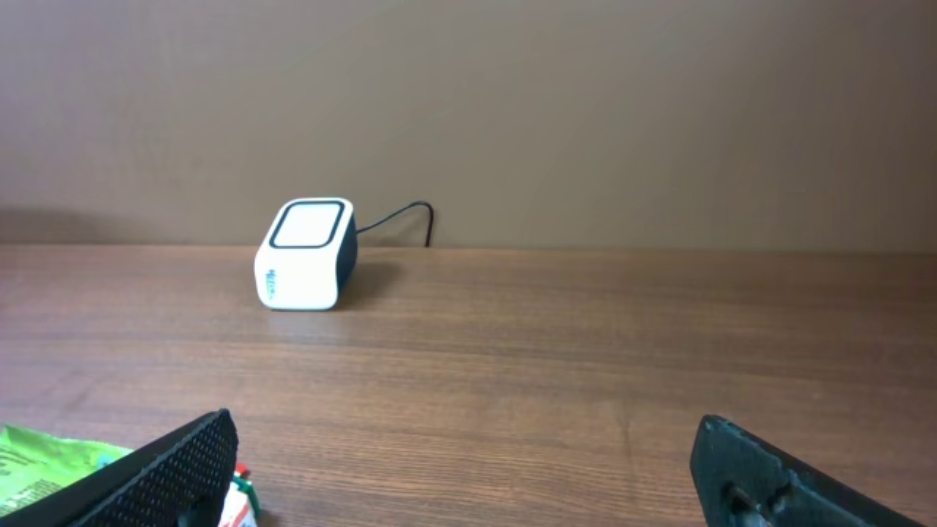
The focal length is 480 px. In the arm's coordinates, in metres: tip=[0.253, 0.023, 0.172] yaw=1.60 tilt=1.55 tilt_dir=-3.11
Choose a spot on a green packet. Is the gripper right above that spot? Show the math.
Green packet: pixel (47, 461)
Where the gripper would land: below the picture
Gap right in the picture ≈ -0.272 m
Gap up in the picture ≈ 0.142 m
Picture right, in the arm's axes = (cos(yaw), sin(yaw)) = (cos(1.60), sin(1.60)) = (-0.029, 1.000)
Picture up, in the arm's axes = (-sin(yaw), cos(yaw)) = (-1.000, -0.029)
Move = gap right × picture right + gap up × picture up = -0.272 × (-0.029, 1.000) + 0.142 × (-1.000, -0.029) = (-0.134, -0.276) m
Goal = tip + move = (0.253, 0.023) + (-0.134, -0.276) = (0.119, -0.253) m
Distance to move = √((-0.134)² + (-0.276)²) = 0.307 m
Lined up (within 0.02 m)? 0.307 ≥ 0.02, so no
